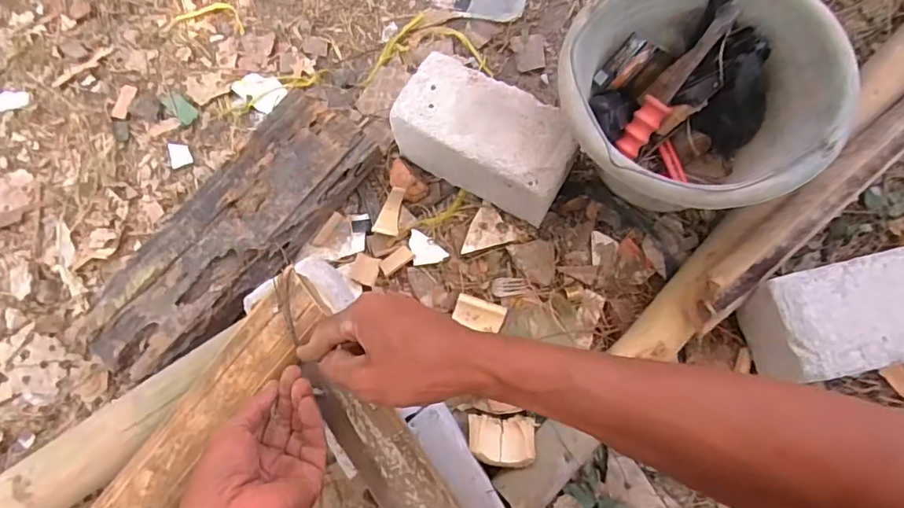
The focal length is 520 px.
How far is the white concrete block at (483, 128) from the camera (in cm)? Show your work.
Edges: (400, 93), (566, 177)
True size ≈ 21.8 cm
Size in the image = √((566 - 400)² + (177 - 93)²) = 186 px
Depth = focal length × true size / size in the image = 520 × 21.8 / 186 = 60.9 cm
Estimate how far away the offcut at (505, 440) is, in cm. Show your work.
Edges: (468, 440), (535, 440)
True size ≈ 6.9 cm
Size in the image = 535 - 468 = 67 px
Depth = focal length × true size / size in the image = 520 × 6.9 / 67 = 53.6 cm
